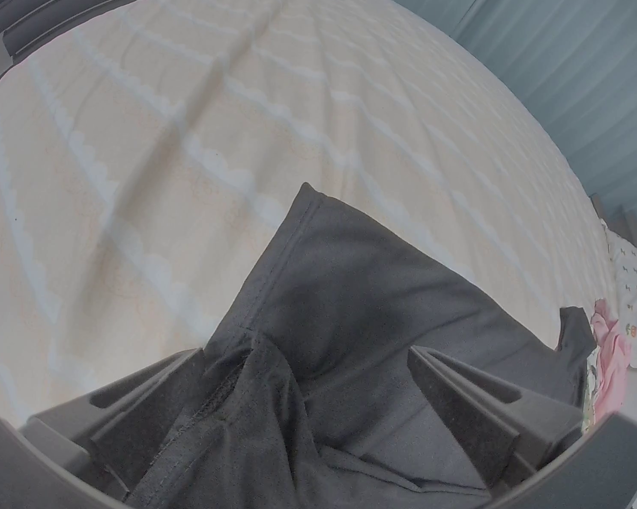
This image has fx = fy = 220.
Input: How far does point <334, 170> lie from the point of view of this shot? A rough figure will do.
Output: About 16 centimetres
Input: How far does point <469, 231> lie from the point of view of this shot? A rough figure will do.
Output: About 20 centimetres
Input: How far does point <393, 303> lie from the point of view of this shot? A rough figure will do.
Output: About 14 centimetres
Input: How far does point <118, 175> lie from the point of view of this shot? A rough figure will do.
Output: About 11 centimetres
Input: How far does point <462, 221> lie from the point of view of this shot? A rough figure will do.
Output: About 20 centimetres
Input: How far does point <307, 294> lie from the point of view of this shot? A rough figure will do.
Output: About 13 centimetres
